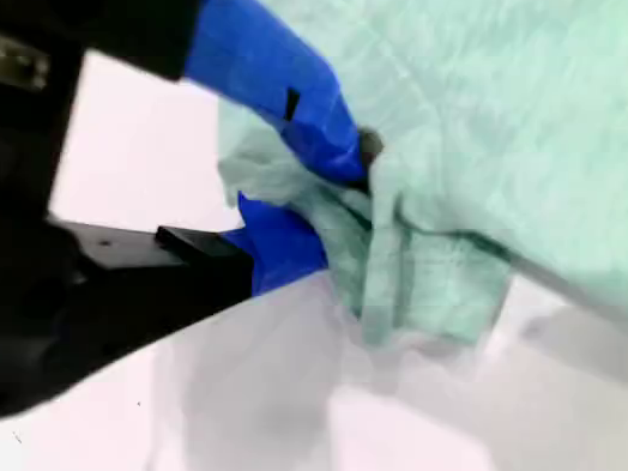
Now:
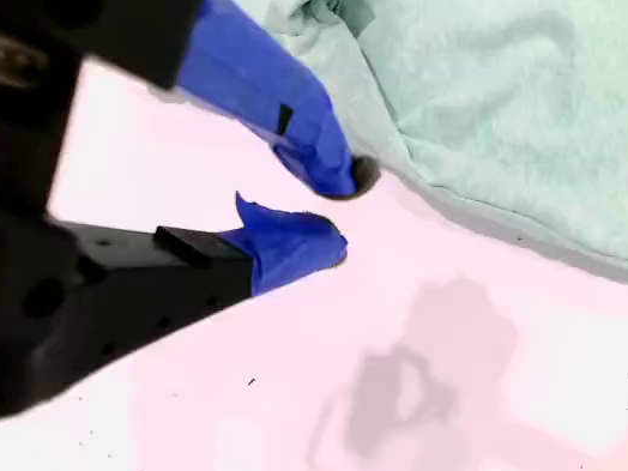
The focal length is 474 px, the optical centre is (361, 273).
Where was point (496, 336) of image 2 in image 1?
out of view
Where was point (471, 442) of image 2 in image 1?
out of view
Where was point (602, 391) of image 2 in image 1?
out of view
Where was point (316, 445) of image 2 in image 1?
out of view
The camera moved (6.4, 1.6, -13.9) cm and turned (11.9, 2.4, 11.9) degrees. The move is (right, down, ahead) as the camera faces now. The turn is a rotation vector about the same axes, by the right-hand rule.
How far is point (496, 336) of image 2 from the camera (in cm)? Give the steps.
Same point in image 1: out of view, so can't triangulate
Depth by eye: about 16.8 cm
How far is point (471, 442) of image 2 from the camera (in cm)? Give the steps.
Same point in image 1: out of view, so can't triangulate
Depth by eye: about 17.0 cm
